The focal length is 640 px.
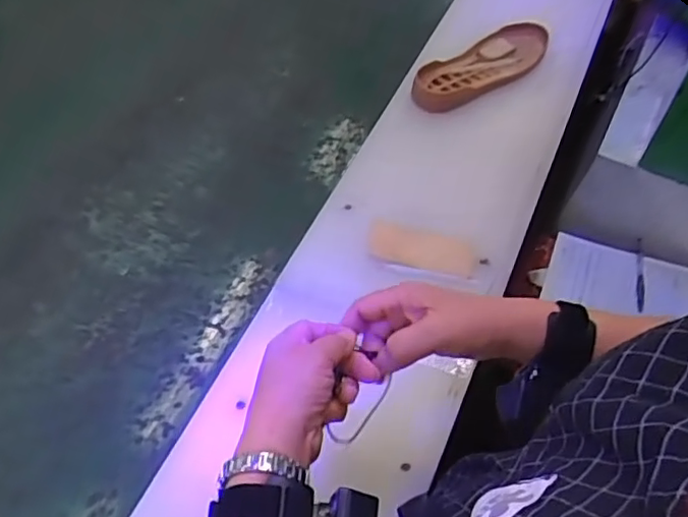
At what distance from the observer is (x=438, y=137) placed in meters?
0.917

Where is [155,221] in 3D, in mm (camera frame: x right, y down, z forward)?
(-258, -51, 874)

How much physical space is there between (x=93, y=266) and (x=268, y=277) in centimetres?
23.0

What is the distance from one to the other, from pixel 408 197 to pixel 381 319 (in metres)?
0.387

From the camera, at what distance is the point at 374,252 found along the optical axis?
2.501 ft

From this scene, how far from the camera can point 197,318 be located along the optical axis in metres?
0.769

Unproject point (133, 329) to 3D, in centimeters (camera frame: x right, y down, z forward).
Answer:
(-25.3, 8.5, 76.9)

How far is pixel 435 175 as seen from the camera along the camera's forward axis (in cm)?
90.9

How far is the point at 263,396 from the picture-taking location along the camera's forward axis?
404 millimetres

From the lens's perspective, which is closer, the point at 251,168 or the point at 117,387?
the point at 117,387

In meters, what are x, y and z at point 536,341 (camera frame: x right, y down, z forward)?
(0.142, 0.061, 0.471)

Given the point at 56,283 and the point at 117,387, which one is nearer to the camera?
the point at 117,387

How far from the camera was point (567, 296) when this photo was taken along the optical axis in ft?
3.450

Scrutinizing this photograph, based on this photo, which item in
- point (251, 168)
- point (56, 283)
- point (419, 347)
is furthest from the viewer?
point (251, 168)

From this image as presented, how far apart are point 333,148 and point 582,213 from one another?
1.483 feet

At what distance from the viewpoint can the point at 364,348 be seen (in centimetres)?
49.7

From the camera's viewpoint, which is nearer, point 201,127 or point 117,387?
point 117,387

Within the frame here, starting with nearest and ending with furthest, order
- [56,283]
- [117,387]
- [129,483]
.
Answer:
[129,483] < [117,387] < [56,283]

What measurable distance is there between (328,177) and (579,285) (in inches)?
18.00

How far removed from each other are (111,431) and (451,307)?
0.428m

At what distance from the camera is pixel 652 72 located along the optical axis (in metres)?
1.114

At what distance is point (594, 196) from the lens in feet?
3.486

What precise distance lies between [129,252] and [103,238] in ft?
0.154
